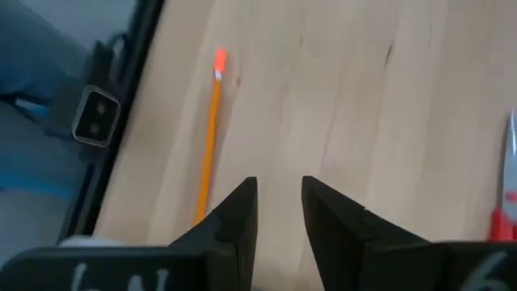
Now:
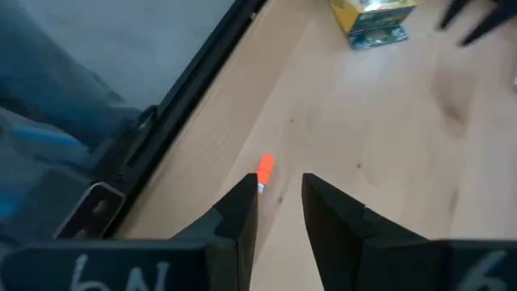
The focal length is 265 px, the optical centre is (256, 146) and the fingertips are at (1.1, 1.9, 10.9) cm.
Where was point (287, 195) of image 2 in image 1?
[244, 79]
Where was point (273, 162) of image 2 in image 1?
[226, 55]
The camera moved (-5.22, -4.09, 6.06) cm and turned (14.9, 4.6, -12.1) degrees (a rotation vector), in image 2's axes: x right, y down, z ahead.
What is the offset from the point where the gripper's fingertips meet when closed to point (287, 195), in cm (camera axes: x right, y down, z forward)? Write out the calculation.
Match in image 1: (244, 79)
Lens distortion: small
Without the rotation = (244, 79) rotated by (-14.9, -4.6, 12.1) degrees = (230, 145)
Shift in x = 230 − 287 = -57 px
Pixels from centre = 230 − 256 = -26 px
Depth = (focal length × move right − pixels from centre × move ahead) / shift = (265 × (-5.22) − (-26) × 6.06) / (-57) = (-1383.3 − (-157.56)) / (-57) = -1225.74 / (-57) = 21.5 cm
Right of the camera = (x − centre x) × depth / focal length = (287 − 256) × 21.5 / 265 = 2.5 cm
Down from the camera = (y − centre y) × depth / focal length = (195 − 146) × 21.5 / 265 = 4.0 cm
Offset = (right, down, depth) − fingertips = (2.5, 4.0, 21.5) − (1.1, 1.9, 10.9) = (1.4, 2.1, 10.6) cm
Is that point where the fingertips would close? no
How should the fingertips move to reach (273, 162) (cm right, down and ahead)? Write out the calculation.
Match in image 1: (226, 55)
Lens distortion: small
Without the rotation = (226, 55) rotated by (-14.9, -4.6, 12.1) degrees = (218, 120)
Shift in x = 218 − 273 = -55 px
Pixels from centre = 218 − 256 = -38 px
Depth = (focal length × move right − pixels from centre × move ahead) / shift = (265 × (-5.22) − (-38) × 6.06) / (-55) = (-1383.3 − (-230.28)) / (-55) = -1153.02 / (-55) = 21.0 cm
Right of the camera = (x − centre x) × depth / focal length = (273 − 256) × 21.0 / 265 = 1.3 cm
Down from the camera = (y − centre y) × depth / focal length = (162 − 146) × 21.0 / 265 = 1.3 cm
Offset = (right, down, depth) − fingertips = (1.3, 1.3, 21.0) − (1.1, 1.9, 10.9) = (0.2, -0.6, 10.1) cm
Is that point where the fingertips would close? no
